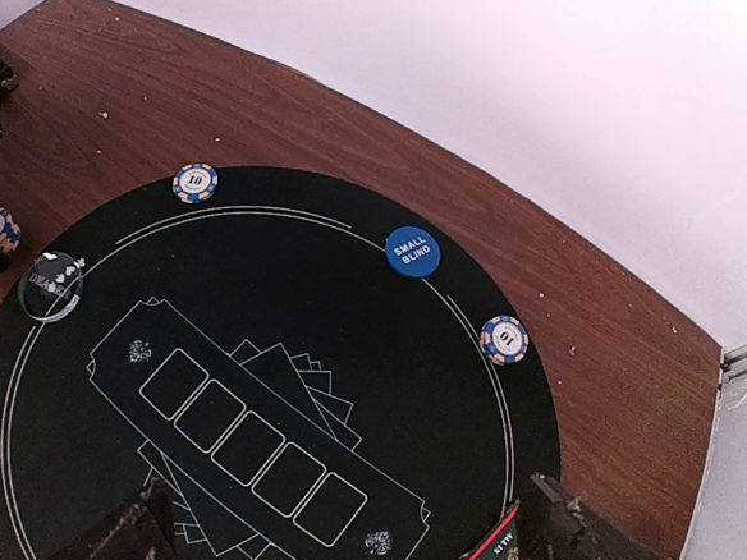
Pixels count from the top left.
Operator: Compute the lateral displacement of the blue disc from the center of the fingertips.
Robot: The horizontal offset in the image from the tool tip to the blue disc is 55 millimeters right.
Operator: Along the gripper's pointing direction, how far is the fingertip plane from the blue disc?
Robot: Along the tool axis, the blue disc sits beyond the tool tip by 281 millimeters.
